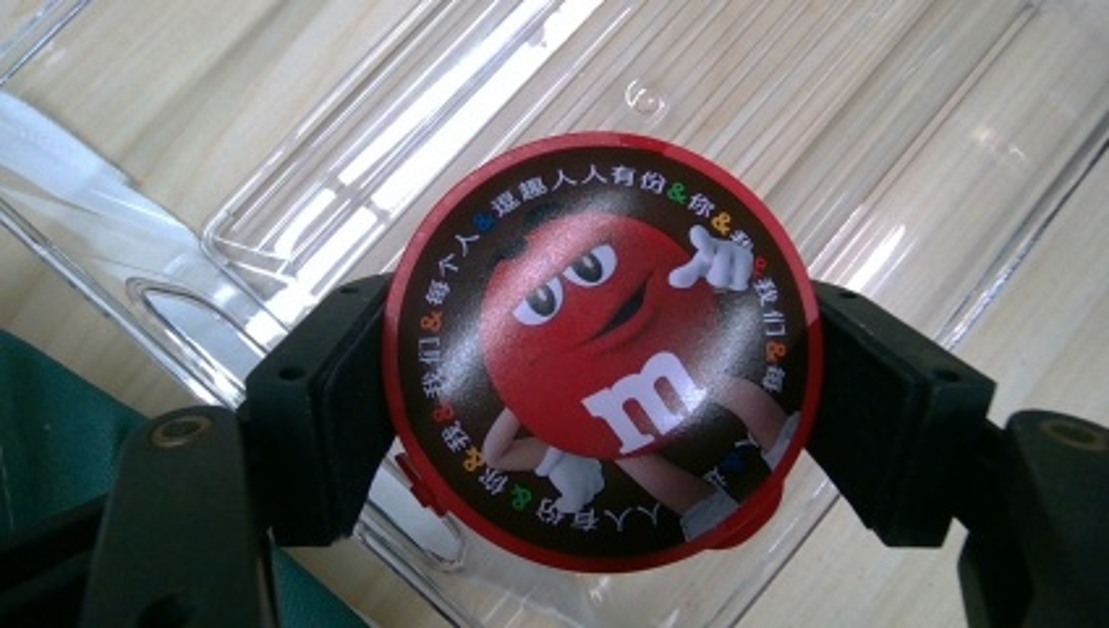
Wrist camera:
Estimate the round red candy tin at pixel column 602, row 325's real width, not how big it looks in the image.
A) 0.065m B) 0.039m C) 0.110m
A
